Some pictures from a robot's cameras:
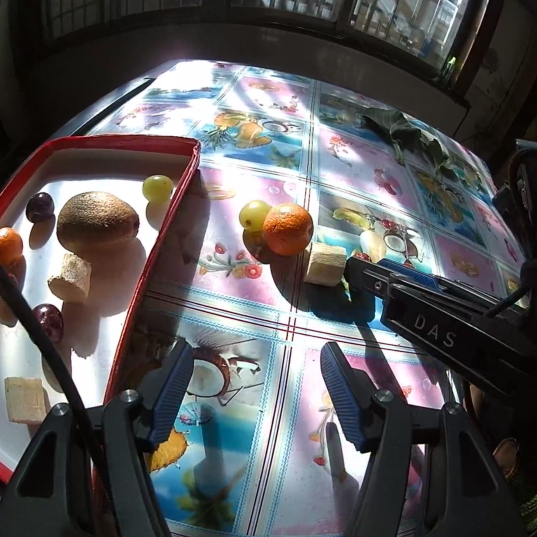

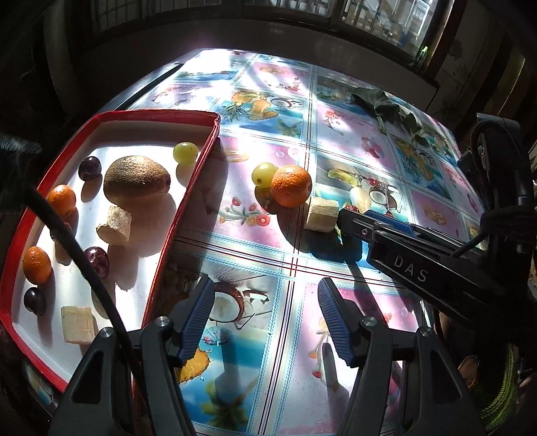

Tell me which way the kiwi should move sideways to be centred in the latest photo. right
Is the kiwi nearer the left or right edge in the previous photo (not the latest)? left
